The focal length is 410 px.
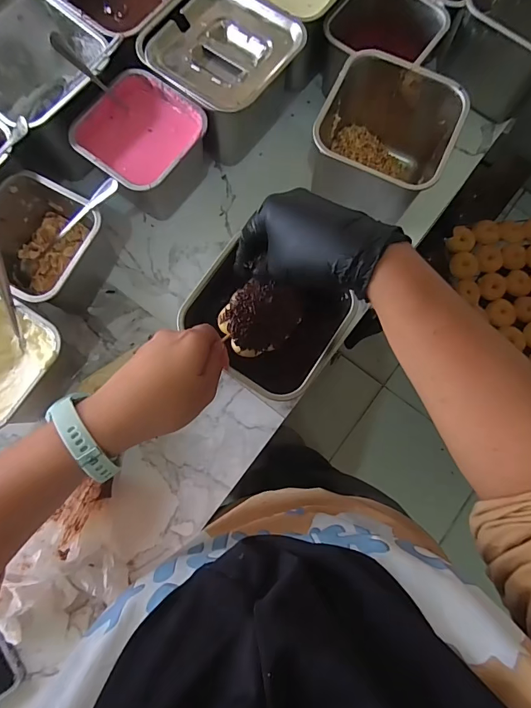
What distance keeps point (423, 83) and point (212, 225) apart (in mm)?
280

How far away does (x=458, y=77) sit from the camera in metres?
0.517

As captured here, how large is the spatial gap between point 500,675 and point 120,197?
55.3cm

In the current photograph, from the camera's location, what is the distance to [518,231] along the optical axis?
1091mm

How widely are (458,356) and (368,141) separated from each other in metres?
0.388

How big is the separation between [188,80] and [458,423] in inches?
16.58

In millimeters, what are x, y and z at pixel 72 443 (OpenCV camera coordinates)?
(-116, 54, 242)

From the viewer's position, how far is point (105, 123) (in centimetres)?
44.9

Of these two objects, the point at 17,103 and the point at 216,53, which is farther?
the point at 17,103

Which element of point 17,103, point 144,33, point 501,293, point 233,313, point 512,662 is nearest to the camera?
point 512,662

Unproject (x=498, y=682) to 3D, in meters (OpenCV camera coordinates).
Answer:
(0.092, 0.129, 0.157)

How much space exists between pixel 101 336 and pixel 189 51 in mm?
329

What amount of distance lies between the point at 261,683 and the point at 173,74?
1.670ft

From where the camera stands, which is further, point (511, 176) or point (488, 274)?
point (511, 176)

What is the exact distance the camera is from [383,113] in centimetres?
48.5

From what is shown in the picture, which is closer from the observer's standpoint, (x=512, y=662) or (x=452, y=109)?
(x=512, y=662)

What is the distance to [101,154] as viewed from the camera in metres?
0.443

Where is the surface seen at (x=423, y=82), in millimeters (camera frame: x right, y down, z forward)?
(170, -292, 442)

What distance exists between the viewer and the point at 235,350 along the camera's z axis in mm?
377

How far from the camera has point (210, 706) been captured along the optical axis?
0.152 meters

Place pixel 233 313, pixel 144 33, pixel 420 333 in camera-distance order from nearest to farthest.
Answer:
pixel 420 333, pixel 233 313, pixel 144 33

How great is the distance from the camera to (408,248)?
248 mm

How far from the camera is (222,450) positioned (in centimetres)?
46.0
